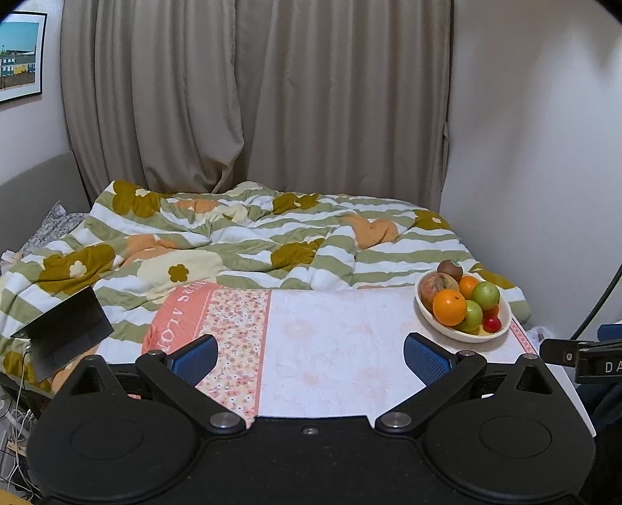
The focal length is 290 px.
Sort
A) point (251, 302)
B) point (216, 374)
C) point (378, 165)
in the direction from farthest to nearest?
point (378, 165)
point (251, 302)
point (216, 374)

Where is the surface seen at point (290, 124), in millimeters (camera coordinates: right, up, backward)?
(-106, 765, -1378)

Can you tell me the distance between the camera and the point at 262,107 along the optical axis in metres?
1.261

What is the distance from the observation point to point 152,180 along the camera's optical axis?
133.7cm

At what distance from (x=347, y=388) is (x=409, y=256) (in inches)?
29.20

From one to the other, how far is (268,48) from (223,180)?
0.719m

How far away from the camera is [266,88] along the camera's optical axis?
1203mm

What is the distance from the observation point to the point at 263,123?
4.322 ft

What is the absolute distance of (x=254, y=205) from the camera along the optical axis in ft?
4.080

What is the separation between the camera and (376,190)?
5.270ft

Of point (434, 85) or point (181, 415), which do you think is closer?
point (181, 415)

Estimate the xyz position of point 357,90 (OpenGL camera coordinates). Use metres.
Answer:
(0.237, 0.917, -1.257)

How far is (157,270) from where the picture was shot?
81.1 cm

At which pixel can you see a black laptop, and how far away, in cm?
[66,333], 60.0 cm

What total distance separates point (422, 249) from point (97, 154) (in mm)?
1754

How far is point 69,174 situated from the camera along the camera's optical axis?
113.1cm

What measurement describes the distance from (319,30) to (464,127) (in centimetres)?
85.4

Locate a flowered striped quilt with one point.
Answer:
(241, 240)

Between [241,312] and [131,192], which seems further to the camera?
[131,192]
